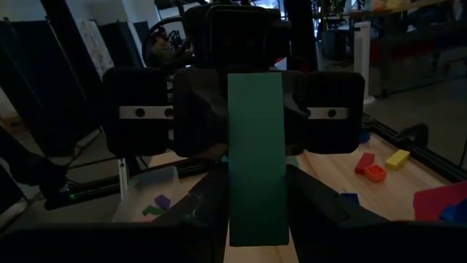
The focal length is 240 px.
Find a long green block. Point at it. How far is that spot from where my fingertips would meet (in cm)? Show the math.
Where the fingertips would meet: at (258, 173), depth ≈ 10.9 cm
Long green block: at (257, 138), depth ≈ 9.7 cm
Ahead = object depth - fingertip depth = 9.7 - 10.9 = -1.2 cm
Right of the fingertips ≈ -0.2 cm
Down from the fingertips ≈ -1.6 cm
Straight-line distance = √(ahead² + right² + down²) = √((-1.2)² + (-0.2)² + (-1.6)²) = 2.0 cm
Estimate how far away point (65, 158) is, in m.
3.252
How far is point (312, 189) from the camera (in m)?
0.078
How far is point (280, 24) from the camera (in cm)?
18.5
